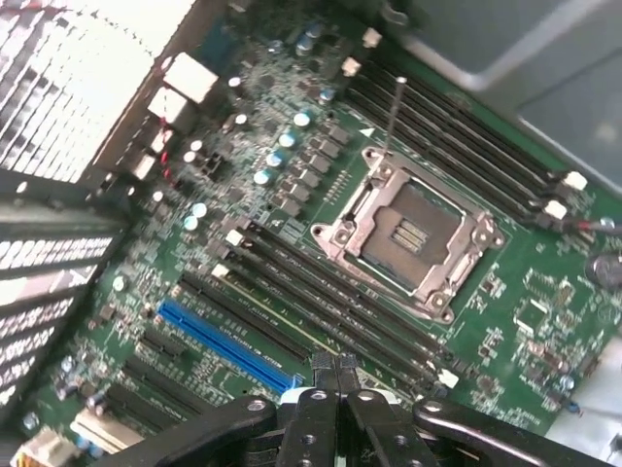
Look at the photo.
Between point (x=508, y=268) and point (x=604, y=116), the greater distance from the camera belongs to point (x=508, y=268).
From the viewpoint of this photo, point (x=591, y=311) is two hundred thirty-eight millimetres away.
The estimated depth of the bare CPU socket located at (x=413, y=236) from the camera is two hundred thirty-two millimetres.
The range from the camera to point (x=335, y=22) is two hundred thirty millimetres.
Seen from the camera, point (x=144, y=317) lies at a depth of two hundred twenty-nine millimetres.
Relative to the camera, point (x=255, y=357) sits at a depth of two hundred twenty-eight millimetres.
